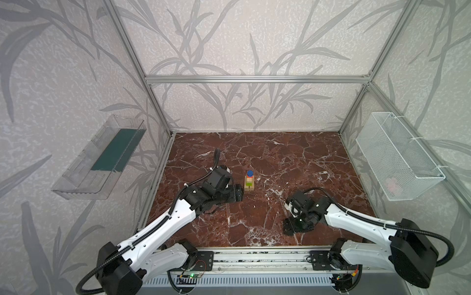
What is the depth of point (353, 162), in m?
1.142
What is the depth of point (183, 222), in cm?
49.2
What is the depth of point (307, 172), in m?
1.038
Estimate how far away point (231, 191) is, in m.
0.684
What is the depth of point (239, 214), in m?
0.886
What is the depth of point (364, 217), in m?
0.502
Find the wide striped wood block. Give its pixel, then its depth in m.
(249, 180), 0.922 m
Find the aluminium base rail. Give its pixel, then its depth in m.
(275, 261), 0.765 m
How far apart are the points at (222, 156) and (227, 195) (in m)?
0.464
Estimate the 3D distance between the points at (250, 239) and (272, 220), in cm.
13.4
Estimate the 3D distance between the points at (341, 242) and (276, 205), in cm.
31.8
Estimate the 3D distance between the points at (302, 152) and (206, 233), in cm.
71.6
